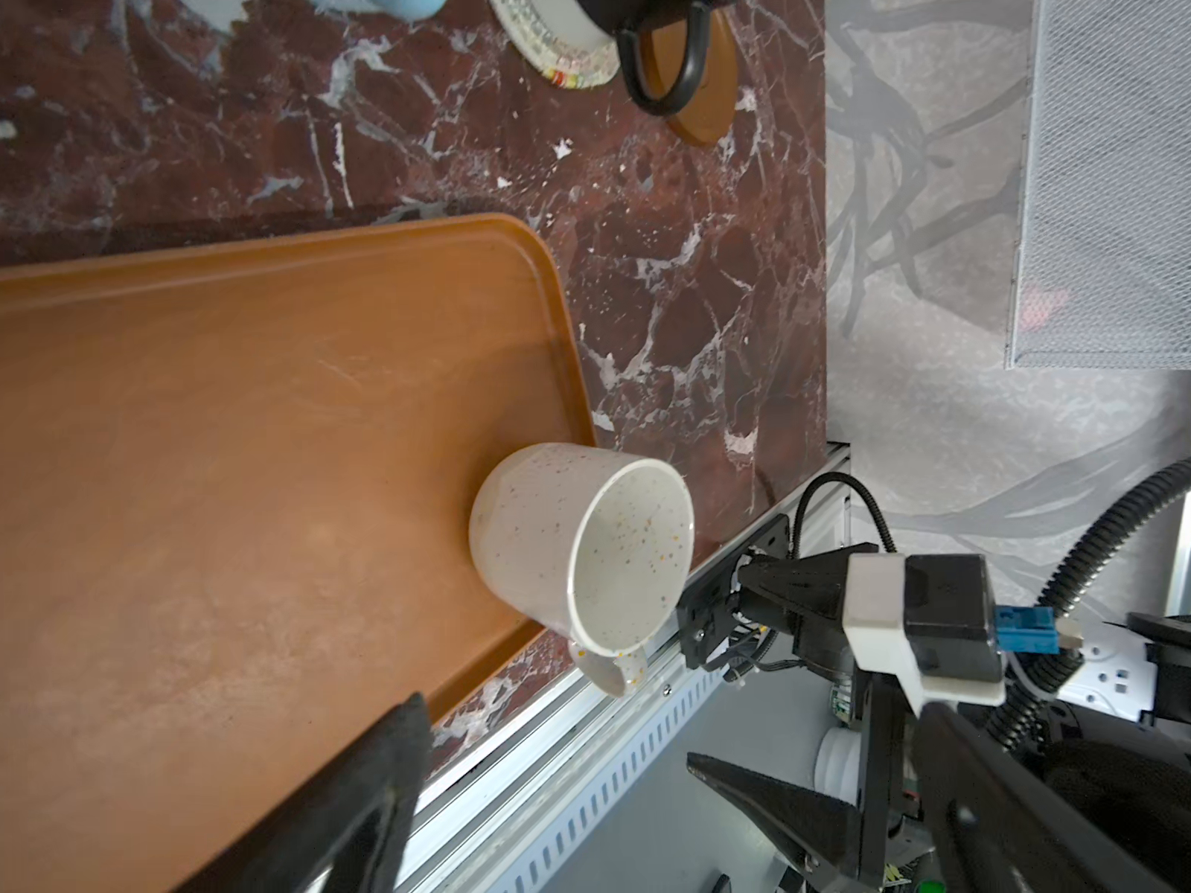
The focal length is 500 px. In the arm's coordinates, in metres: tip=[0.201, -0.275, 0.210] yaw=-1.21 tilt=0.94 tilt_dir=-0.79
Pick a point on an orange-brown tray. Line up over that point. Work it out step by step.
Orange-brown tray: at (242, 420)
Where the gripper would land: (299, 533)
Gap right in the picture ≈ -0.015 m
Gap up in the picture ≈ 0.046 m
Picture right, in the arm's axes = (cos(yaw), sin(yaw)) = (cos(-1.21), sin(-1.21)) = (0.353, -0.936)
Picture up, in the arm's axes = (-sin(yaw), cos(yaw)) = (0.936, 0.353)
Move = gap right * picture right + gap up * picture up = -0.015 * (0.353, -0.936) + 0.046 * (0.936, 0.353) = (0.038, 0.030) m
New position = tip + move = (0.201, -0.275) + (0.038, 0.030) = (0.239, -0.245) m
Distance to move = sqrt(0.038^2 + 0.030^2) = 0.048 m
Lined up before the move (within 0.02 m)? 0.048 >= 0.02, so no
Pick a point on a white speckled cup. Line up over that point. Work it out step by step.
White speckled cup: at (579, 525)
Where the gripper would land: (299, 533)
Gap right in the picture ≈ 0.070 m
Gap up in the picture ≈ 0.005 m
Picture right, in the arm's axes = (cos(yaw), sin(yaw)) = (cos(-1.21), sin(-1.21)) = (0.353, -0.936)
Picture up, in the arm's axes = (-sin(yaw), cos(yaw)) = (0.936, 0.353)
Move = gap right * picture right + gap up * picture up = 0.070 * (0.353, -0.936) + 0.005 * (0.936, 0.353) = (0.029, -0.064) m
New position = tip + move = (0.201, -0.275) + (0.029, -0.064) = (0.230, -0.339) m
Distance to move = sqrt(0.029^2 + (-0.064)^2) = 0.070 m
Lined up before the move (within 0.02 m)? 0.070 >= 0.02, so no
